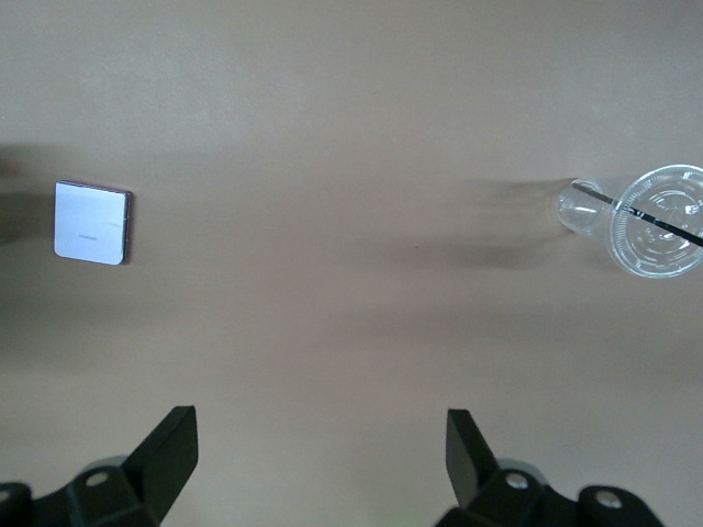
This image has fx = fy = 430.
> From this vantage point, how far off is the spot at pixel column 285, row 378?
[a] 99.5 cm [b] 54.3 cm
b
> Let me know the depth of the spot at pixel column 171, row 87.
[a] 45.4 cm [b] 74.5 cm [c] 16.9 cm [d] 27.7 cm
a
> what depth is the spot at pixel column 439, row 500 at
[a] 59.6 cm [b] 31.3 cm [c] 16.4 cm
a
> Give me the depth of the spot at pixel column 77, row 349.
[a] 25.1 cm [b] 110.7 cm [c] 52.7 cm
c
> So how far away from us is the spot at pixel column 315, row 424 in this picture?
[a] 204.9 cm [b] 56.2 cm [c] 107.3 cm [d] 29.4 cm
b
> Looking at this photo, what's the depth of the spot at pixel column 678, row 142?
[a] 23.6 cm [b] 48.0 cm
b
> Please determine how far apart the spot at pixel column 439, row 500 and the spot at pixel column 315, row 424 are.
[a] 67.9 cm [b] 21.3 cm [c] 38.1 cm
b
